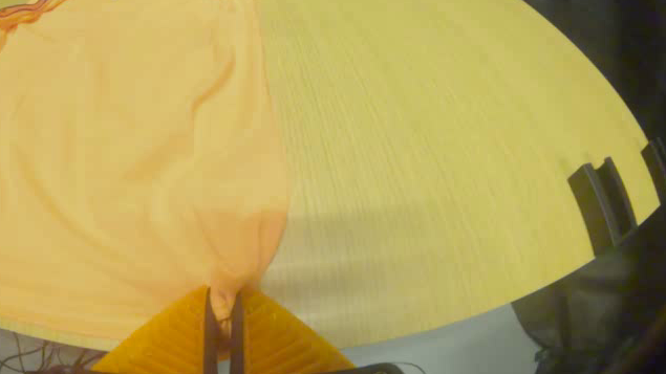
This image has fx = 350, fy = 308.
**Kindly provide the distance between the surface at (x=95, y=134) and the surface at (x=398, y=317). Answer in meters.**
about 0.227 metres

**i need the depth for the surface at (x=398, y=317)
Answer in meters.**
about 0.160 metres

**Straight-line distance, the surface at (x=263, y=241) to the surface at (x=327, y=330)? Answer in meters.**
about 0.062 metres

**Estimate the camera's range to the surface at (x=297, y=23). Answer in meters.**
about 0.279 metres

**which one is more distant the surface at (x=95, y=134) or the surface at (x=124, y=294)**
the surface at (x=95, y=134)

